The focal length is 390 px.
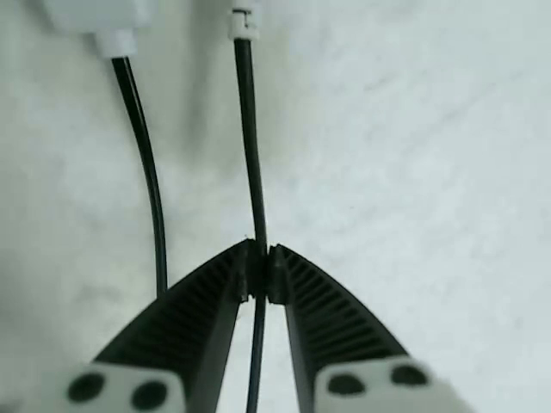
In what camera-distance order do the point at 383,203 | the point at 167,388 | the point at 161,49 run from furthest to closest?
1. the point at 383,203
2. the point at 161,49
3. the point at 167,388

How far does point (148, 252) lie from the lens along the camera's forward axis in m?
0.152

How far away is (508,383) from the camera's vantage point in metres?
0.195

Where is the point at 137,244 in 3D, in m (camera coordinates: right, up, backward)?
(-0.057, -0.015, -0.151)

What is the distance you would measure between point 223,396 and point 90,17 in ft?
0.525

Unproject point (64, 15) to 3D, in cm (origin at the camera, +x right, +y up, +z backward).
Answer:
(-6.0, 5.2, -10.6)

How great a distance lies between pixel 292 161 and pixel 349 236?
4.0 cm

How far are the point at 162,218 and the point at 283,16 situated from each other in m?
0.083

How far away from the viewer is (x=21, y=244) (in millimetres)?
146

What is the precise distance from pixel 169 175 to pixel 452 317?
13.9 centimetres

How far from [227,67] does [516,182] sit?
0.120 metres

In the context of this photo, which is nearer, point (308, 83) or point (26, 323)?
point (308, 83)

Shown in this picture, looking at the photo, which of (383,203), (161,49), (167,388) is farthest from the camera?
(383,203)

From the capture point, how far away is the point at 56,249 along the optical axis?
0.148 meters

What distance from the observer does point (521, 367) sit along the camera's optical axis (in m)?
0.193

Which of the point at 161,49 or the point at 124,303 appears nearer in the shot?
the point at 161,49

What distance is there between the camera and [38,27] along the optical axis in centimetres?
12.0

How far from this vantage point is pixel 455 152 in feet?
0.487

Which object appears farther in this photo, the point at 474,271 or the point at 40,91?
the point at 474,271

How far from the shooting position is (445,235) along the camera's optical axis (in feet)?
0.529

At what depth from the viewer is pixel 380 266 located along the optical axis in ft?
0.539

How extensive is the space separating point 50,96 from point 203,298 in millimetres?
86

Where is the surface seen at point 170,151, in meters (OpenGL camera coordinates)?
(-0.041, 0.020, -0.139)
